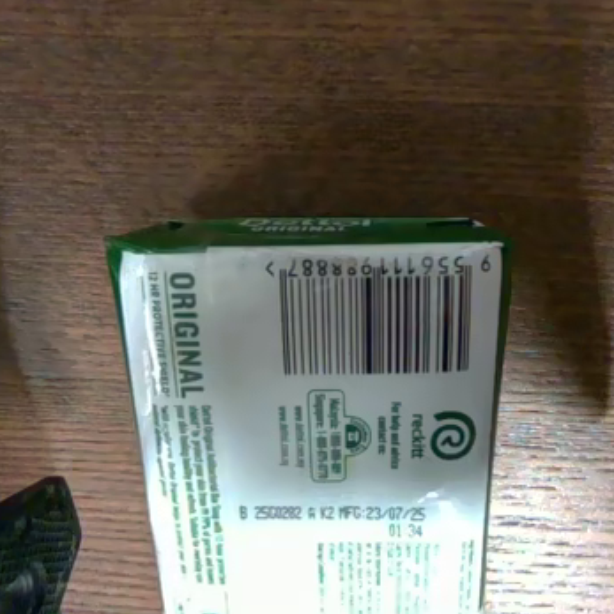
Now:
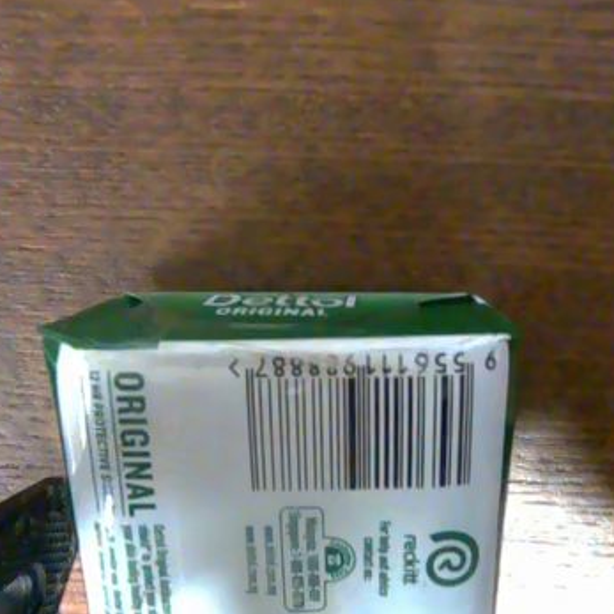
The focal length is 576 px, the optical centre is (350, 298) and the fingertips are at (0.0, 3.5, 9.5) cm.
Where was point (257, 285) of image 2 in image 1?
[283, 213]
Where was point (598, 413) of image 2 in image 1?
[584, 329]
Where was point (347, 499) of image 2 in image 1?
[364, 382]
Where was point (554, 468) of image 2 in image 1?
[546, 379]
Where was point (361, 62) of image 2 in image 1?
[374, 12]
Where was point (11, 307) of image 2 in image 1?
[66, 235]
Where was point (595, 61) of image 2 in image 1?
[584, 8]
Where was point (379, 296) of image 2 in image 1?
[390, 219]
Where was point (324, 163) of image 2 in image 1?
[341, 104]
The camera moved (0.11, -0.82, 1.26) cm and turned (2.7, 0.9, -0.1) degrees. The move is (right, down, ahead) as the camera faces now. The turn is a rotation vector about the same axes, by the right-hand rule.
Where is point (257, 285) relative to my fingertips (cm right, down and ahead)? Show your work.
In image 1: (283, 213)
Lens distortion: small
Without the rotation = (283, 213) rotated by (-2.7, -0.9, 0.1) degrees = (274, 240)
Shift in y = 240 - 285 = -45 px
Pixels from centre = 240 - 298 = -58 px
Depth = (focal length · move down - pixels from centre · move ahead) / shift = (576 · (-0.82) - (-58) · 1.26) / (-45) = (-472.32 - (-73.08)) / (-45) = -399.24 / (-45) = 8.9 cm
Right of the camera = (x - centre x) · depth / focal length = (257 - 350) · 8.9 / 576 = -1.4 cm
Down from the camera = (y - centre y) · depth / focal length = (285 - 298) · 8.9 / 576 = -0.2 cm
Offset = (right, down, depth) - fingertips = (-1.4, -0.2, 8.9) - (0.0, 3.5, 9.5) = (-1.4, -3.7, -0.6) cm
Between the fingers? no
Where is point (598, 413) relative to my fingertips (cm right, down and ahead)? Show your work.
In image 1: (584, 329)
Lens distortion: small
Without the rotation = (584, 329) rotated by (-2.7, -0.9, 0.1) degrees = (574, 356)
Shift in y = 356 - 413 = -57 px
Pixels from centre = 356 - 298 = 58 px
Depth = (focal length · move down - pixels from centre · move ahead) / shift = (576 · (-0.82) - 58 · 1.26) / (-57) = (-472.32 - 73.08) / (-57) = -545.4 / (-57) = 9.6 cm
Right of the camera = (x - centre x) · depth / focal length = (598 - 350) · 9.6 / 576 = 4.1 cm
Down from the camera = (y - centre y) · depth / focal length = (413 - 298) · 9.6 / 576 = 1.9 cm
Offset = (right, down, depth) - fingertips = (4.1, 1.9, 9.6) - (0.0, 3.5, 9.5) = (4.1, -1.6, 0.1) cm
Between the fingers? maybe
